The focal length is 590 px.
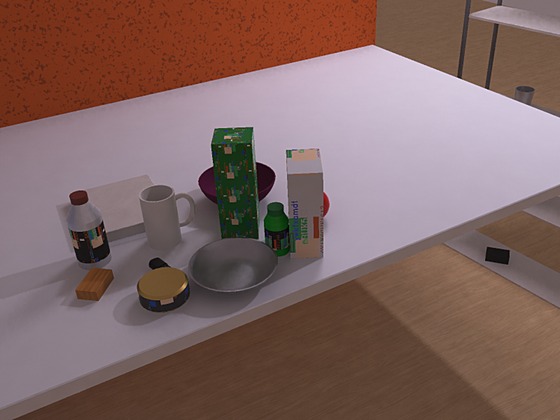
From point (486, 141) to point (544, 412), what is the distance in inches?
34.51

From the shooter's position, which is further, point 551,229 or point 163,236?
point 551,229

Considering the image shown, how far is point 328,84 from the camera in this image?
72.58 inches

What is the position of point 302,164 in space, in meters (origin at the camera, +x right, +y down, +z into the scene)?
(0.039, -0.079, 1.024)

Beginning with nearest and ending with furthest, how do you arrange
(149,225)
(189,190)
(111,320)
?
1. (111,320)
2. (149,225)
3. (189,190)

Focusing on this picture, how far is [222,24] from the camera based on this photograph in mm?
1849

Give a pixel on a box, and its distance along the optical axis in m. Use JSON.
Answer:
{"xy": [305, 202], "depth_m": 1.025}

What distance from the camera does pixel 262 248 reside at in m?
1.078

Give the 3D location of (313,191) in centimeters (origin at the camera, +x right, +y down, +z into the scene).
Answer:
(5.7, -3.2, 101.3)

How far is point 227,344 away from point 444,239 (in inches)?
44.00

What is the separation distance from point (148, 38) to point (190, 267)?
970 millimetres

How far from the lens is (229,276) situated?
1.044 m

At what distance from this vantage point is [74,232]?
3.422ft

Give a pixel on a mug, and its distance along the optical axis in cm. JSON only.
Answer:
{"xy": [163, 215], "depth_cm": 109.1}

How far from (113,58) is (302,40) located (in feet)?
2.102

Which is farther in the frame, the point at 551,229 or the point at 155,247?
the point at 551,229

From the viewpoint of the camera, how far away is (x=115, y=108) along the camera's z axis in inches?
68.92

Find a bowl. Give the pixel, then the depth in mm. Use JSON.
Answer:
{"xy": [232, 265], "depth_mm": 1071}

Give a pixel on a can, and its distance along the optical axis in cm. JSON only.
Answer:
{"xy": [163, 290], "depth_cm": 97.2}

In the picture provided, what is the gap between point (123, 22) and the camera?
169.7 centimetres

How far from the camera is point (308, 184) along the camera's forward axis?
1006 millimetres
